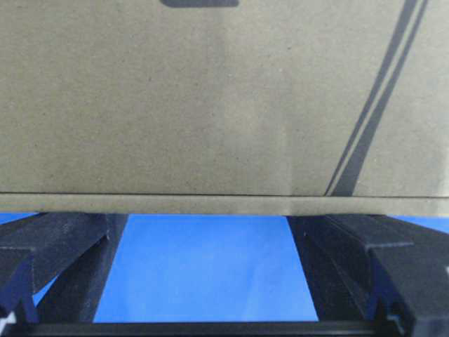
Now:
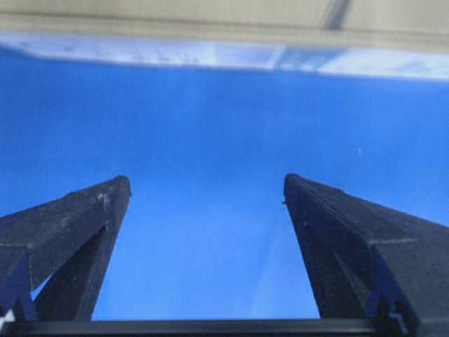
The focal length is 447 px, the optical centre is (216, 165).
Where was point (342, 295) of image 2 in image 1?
on the gripper
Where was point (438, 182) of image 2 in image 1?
hidden
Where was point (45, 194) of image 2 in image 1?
hidden
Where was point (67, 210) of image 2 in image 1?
on the gripper
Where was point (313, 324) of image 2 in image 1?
on the gripper
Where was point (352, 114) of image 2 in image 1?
hidden
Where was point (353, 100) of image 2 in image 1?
hidden
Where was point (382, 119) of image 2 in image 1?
hidden
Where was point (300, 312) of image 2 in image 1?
out of view
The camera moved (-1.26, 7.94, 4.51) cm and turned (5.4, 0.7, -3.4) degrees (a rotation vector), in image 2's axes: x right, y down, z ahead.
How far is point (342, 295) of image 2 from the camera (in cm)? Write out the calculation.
Match in image 1: it moves with the camera, so can't triangulate
Depth ≈ 11.9 cm
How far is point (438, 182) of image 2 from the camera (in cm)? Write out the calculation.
Match in image 1: hidden, so can't triangulate
Depth ≈ 22.4 cm
